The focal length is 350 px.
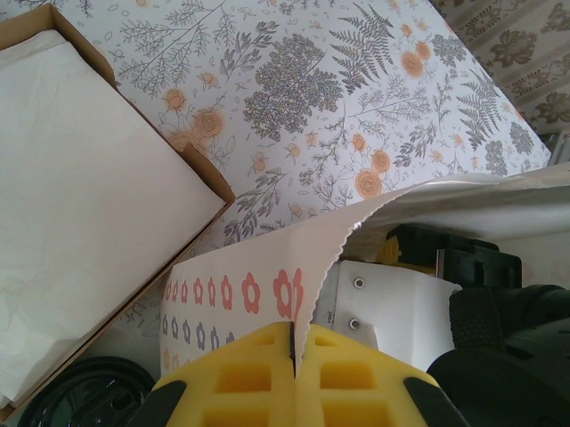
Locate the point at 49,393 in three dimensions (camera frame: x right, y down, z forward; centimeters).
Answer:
(-16.0, 12.1, 23.0)

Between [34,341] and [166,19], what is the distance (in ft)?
1.046

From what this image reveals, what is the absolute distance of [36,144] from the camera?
0.821ft

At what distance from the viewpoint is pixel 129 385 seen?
265mm

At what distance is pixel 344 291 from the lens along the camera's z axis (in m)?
0.171

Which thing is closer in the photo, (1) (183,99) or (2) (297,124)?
(1) (183,99)

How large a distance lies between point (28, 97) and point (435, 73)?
51.5 cm

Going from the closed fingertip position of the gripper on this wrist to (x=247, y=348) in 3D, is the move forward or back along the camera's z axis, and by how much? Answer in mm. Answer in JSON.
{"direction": "back", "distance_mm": 17}

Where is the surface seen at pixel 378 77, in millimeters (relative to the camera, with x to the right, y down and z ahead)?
(123, -186, 472)

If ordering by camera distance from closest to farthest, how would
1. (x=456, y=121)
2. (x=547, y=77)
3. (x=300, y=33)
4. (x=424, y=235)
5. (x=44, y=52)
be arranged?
(x=424, y=235)
(x=44, y=52)
(x=300, y=33)
(x=456, y=121)
(x=547, y=77)

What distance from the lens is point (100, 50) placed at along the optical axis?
1.062 ft

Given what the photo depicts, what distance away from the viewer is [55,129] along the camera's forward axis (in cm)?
25.7

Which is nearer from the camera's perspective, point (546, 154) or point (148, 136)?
point (148, 136)

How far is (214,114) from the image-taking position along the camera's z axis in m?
0.360

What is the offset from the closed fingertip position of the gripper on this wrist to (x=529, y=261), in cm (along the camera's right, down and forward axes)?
(14.5, -0.6, 11.5)

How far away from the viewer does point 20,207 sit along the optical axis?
0.785 ft

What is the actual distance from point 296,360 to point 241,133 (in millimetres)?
324

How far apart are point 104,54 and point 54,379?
0.917 ft

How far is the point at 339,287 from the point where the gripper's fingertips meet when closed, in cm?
8.1

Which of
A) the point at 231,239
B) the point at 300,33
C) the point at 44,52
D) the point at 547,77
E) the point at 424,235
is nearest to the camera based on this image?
the point at 424,235

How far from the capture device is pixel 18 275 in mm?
231

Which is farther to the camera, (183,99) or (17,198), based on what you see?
(183,99)

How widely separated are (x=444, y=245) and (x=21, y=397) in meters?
0.285

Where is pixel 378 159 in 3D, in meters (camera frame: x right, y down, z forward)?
(0.116, -0.070, 0.443)

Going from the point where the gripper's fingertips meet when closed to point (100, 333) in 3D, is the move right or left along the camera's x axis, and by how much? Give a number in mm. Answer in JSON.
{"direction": "left", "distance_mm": 135}

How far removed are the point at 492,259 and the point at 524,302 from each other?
0.052 meters

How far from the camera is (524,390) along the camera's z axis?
8.1 cm
